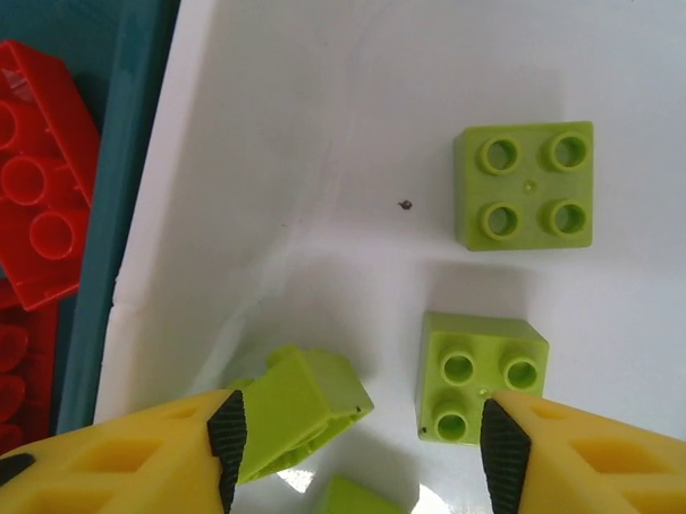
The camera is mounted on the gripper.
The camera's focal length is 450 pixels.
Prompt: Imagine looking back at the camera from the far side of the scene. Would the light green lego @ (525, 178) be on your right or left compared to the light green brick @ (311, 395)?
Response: left

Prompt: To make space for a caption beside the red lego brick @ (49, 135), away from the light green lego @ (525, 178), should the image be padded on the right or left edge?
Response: left

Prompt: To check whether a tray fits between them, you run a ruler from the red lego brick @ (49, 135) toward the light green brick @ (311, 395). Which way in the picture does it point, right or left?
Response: right

